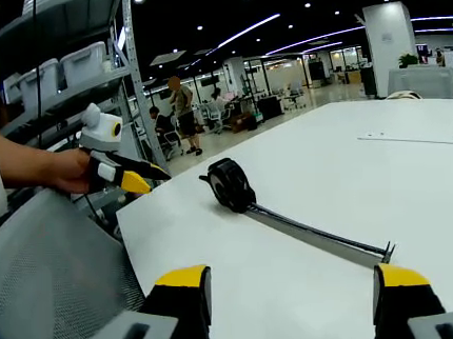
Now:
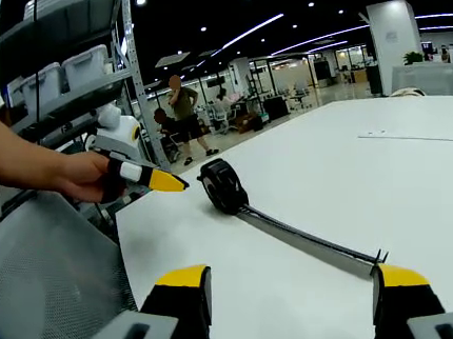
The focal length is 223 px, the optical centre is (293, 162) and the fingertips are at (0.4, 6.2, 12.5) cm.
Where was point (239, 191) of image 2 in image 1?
[247, 189]
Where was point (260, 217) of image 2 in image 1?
[269, 214]
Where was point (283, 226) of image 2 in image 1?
[294, 223]
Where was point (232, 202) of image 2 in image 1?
[240, 201]
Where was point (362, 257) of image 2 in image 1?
[373, 249]
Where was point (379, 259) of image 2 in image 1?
[388, 251]
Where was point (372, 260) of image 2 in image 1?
[382, 252]
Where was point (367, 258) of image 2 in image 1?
[377, 250]
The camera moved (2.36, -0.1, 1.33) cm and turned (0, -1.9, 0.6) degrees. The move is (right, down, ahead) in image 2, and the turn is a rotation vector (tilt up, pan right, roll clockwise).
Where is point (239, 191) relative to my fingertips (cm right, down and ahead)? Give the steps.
In image 1: (247, 189)
Lens distortion: small
With the camera's turn undone = (247, 189) rotated by (0, 1.9, -0.6) degrees = (255, 189)
Shift in x = 255 - 239 = 16 px
Pixels from centre = 255 - 293 = -38 px
Depth = (focal length * move right - pixels from centre * move ahead) / shift = (223 * 2.36 - (-38) * 1.33) / 16 = (526.28 - (-50.54)) / 16 = 576.82 / 16 = 36.1 cm
Right of the camera ~ -8.9 cm
Down from the camera ~ 4.7 cm
Offset = (right, down, depth) - fingertips = (-8.9, 4.7, 36.1) - (0.4, 6.2, 12.5) = (-9.3, -1.5, 23.6) cm
Between the fingers? no
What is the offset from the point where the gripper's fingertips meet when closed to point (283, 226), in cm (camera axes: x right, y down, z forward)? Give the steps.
In image 1: (294, 223)
Lens distortion: small
With the camera's turn undone = (294, 223) rotated by (0, 1.9, -0.6) degrees = (302, 223)
Shift in x = 302 - 283 = 19 px
Pixels from centre = 302 - 293 = 9 px
Depth = (focal length * move right - pixels from centre * move ahead) / shift = (223 * 2.36 - 9 * 1.33) / 19 = (526.28 - 11.97) / 19 = 514.31 / 19 = 27.1 cm
Right of the camera ~ -1.2 cm
Down from the camera ~ 8.0 cm
Offset = (right, down, depth) - fingertips = (-1.2, 8.0, 27.1) - (0.4, 6.2, 12.5) = (-1.6, 1.8, 14.6) cm
Between the fingers? no
